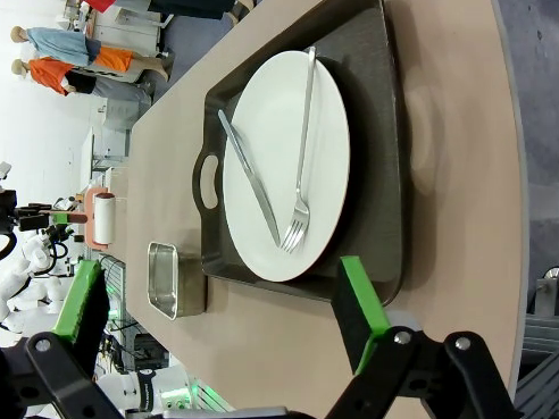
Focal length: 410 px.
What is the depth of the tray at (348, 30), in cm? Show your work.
Physical span ≈ 29.6 cm
Opposite edges: (301, 18), (301, 295)
Span in pixels = 295 - 18 = 277 px
Depth = focal length · physical span / span in pixels = 410 · 29.6 / 277 = 43.8 cm
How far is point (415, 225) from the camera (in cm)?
30.7
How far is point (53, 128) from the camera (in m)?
4.503
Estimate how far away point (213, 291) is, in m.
0.644
